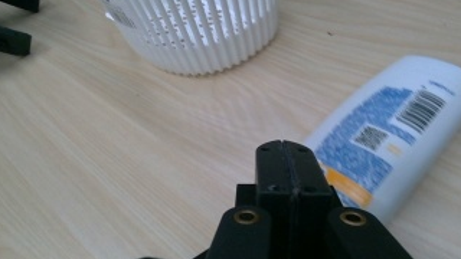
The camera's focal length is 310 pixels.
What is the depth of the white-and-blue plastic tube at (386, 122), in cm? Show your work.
True size ≈ 5.5 cm
Endpoints: (351, 96), (433, 157)
Size in the image = √((433 − 351)² + (157 − 96)²) = 102 px
Distance from the camera = focal length × true size / size in the image = 310 × 5.5 / 102 = 16.7 cm
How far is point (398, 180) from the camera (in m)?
0.149
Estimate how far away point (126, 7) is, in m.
0.206
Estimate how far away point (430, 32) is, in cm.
23.8
